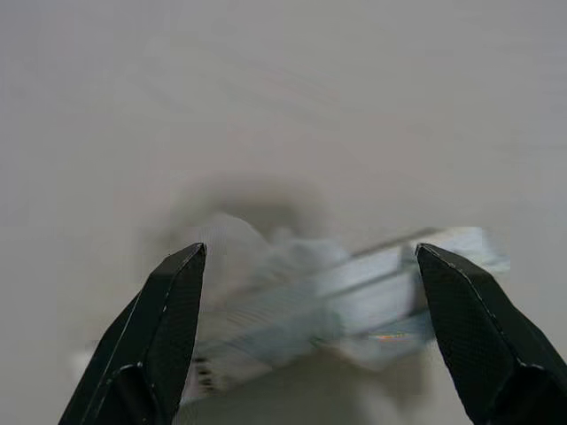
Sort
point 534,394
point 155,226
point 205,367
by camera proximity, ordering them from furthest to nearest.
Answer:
1. point 155,226
2. point 205,367
3. point 534,394

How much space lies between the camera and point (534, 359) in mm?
64

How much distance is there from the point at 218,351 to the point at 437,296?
0.061 metres

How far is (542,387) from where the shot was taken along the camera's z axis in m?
0.063

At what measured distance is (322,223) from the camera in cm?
12.7

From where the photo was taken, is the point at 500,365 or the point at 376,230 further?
the point at 376,230

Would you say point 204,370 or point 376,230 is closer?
point 204,370

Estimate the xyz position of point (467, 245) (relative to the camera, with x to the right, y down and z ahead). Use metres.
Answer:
(0.059, 0.012, 0.116)

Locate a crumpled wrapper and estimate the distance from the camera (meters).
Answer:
(301, 297), 0.106 meters

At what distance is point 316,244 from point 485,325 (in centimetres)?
5.1

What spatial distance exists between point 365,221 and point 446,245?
2.7 centimetres

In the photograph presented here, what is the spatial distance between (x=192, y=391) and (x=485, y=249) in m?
0.100

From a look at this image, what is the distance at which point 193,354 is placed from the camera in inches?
4.08

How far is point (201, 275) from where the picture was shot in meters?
0.098

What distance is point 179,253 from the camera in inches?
3.73

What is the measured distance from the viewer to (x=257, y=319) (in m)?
0.104

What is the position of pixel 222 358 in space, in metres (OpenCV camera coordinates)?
(-0.017, 0.042, 0.101)

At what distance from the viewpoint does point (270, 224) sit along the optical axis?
125 millimetres
